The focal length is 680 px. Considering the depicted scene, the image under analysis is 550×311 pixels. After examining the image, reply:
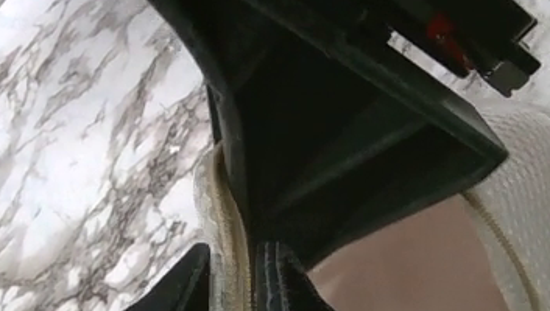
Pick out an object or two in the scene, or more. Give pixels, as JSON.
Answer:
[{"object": "pale pink bra", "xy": [404, 288]}]

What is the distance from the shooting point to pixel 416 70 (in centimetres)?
14.0

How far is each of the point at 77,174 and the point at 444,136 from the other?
0.393 metres

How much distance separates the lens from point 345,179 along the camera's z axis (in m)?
0.160

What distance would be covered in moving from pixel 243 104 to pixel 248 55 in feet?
0.040

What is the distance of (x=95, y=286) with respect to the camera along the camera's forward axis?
447 millimetres

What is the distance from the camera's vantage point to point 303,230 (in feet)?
0.553

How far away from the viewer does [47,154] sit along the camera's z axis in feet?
1.725

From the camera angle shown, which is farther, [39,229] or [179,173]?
[39,229]

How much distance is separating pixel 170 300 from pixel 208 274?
21mm

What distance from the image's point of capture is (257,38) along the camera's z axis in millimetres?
130

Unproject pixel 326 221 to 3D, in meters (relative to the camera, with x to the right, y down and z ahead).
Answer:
(0.013, 0.017, 0.169)

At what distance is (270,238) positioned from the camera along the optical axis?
16.4 centimetres

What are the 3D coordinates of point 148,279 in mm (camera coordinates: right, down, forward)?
(-81, 79, 428)

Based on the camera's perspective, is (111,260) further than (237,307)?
Yes

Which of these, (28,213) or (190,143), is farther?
(28,213)

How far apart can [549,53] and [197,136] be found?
0.735ft

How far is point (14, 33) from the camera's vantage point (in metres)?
0.617
